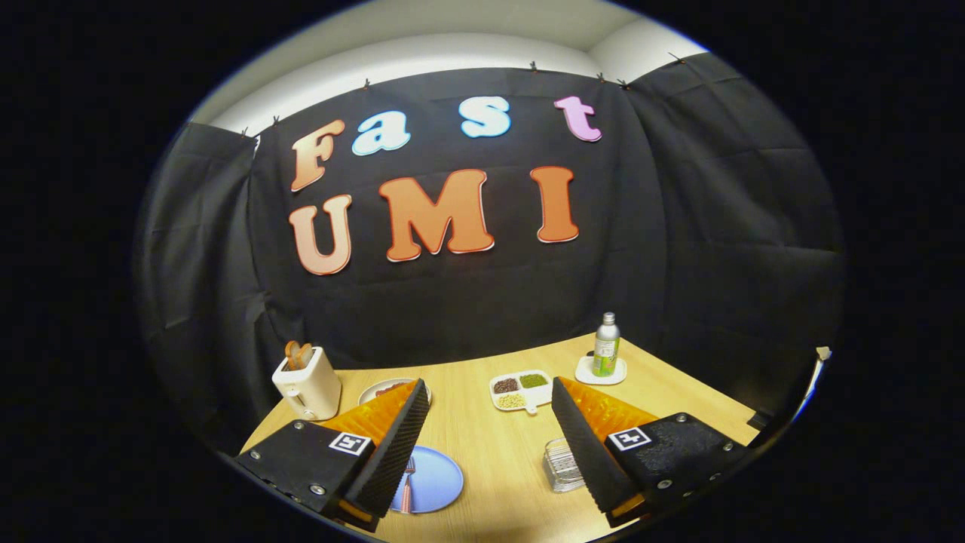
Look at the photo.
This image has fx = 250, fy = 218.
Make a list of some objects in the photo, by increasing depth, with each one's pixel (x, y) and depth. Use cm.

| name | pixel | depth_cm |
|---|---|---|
| white toaster | [314, 391] | 42.4 |
| white divided tray | [534, 397] | 51.2 |
| green bottle | [608, 335] | 51.4 |
| white coaster | [583, 373] | 57.5 |
| orange letter | [315, 148] | 68.0 |
| blue letter | [384, 130] | 69.6 |
| blue letter | [486, 116] | 72.8 |
| orange letter | [301, 219] | 74.1 |
| pink letter | [575, 112] | 76.1 |
| orange letter | [459, 203] | 78.0 |
| orange letter | [558, 225] | 83.2 |

